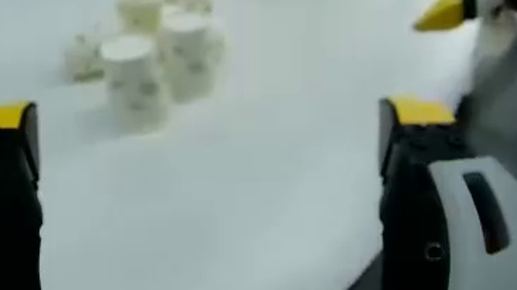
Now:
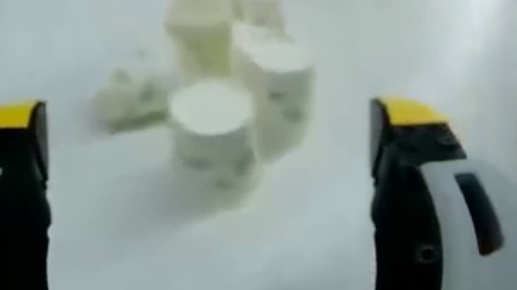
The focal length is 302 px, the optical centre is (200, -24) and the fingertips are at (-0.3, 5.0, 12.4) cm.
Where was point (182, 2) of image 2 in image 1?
out of view
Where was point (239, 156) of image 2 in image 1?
[141, 82]
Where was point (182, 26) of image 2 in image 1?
[126, 6]
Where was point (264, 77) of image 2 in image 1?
[170, 36]
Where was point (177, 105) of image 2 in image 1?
[103, 48]
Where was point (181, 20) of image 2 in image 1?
[126, 1]
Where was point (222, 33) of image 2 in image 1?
[154, 12]
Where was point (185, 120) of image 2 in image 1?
[107, 55]
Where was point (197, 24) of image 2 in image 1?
[136, 4]
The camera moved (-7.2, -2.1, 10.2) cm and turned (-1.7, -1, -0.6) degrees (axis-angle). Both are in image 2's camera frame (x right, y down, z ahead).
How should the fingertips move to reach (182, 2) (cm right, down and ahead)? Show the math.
Match in image 1: out of view, so can't triangulate
Estimated depth ≈ 32.1 cm
Right of the camera = (x - centre x) * depth / focal length = (182 - 200) * 32.1 / 302 = -1.9 cm
Down from the camera = (y - centre y) * depth / focal length = (2 - (-24)) * 32.1 / 302 = 2.8 cm
Offset = (right, down, depth) - fingertips = (-1.9, 2.8, 32.1) - (-0.3, 5.0, 12.4) = (-1.6, -2.2, 19.7) cm
Between the fingers? no
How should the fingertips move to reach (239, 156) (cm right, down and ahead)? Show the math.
Match in image 1: (141, 82)
Lens distortion: too large to triangulate
Estimated depth ≈ 15.7 cm
Right of the camera ≈ 2.3 cm
Down from the camera ≈ 10.8 cm
Offset = (right, down, depth) - fingertips = (2.3, 10.8, 15.7) - (-0.3, 5.0, 12.4) = (2.6, 5.8, 3.3) cm
Between the fingers? no
